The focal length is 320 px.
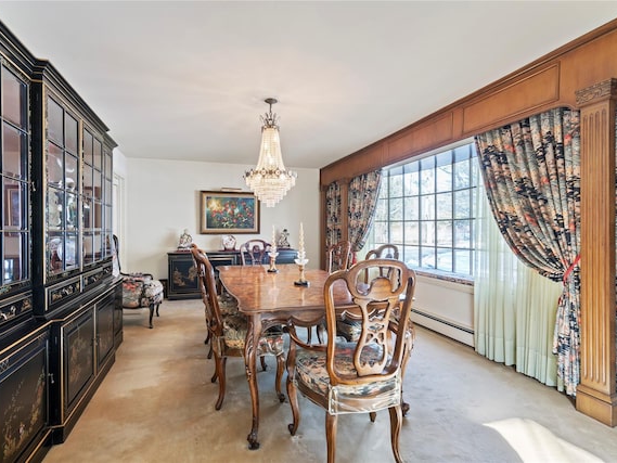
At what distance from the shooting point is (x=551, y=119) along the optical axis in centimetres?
256

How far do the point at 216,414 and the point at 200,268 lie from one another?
40.1 inches

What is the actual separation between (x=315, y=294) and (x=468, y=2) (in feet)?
6.39

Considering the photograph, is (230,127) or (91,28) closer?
(91,28)

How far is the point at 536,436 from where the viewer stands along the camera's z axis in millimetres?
2001

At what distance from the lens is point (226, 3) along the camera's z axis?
1764 mm

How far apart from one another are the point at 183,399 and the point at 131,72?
2549 millimetres

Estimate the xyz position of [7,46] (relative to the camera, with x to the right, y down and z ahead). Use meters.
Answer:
(-1.54, -0.95, 1.61)

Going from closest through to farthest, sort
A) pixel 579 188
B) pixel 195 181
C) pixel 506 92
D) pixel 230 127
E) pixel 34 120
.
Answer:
pixel 34 120 < pixel 579 188 < pixel 506 92 < pixel 230 127 < pixel 195 181

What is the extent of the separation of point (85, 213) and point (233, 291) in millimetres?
1467

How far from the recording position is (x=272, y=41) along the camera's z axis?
2.13 meters

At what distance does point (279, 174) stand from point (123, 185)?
367cm

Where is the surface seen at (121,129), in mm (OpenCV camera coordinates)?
(-2354, -1284, 4015)

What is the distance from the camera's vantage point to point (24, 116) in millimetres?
1783

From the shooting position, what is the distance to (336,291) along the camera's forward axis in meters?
2.40

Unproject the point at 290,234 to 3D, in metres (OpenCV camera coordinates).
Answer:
(-0.39, 0.07, 6.66)

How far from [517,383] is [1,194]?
371 centimetres

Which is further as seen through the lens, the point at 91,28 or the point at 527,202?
the point at 527,202

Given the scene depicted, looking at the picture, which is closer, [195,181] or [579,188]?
[579,188]

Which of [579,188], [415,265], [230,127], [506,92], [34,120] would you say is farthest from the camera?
[415,265]

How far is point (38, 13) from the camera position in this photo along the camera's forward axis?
1809 mm

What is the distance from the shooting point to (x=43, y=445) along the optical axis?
178 cm

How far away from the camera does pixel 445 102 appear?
3.28 m
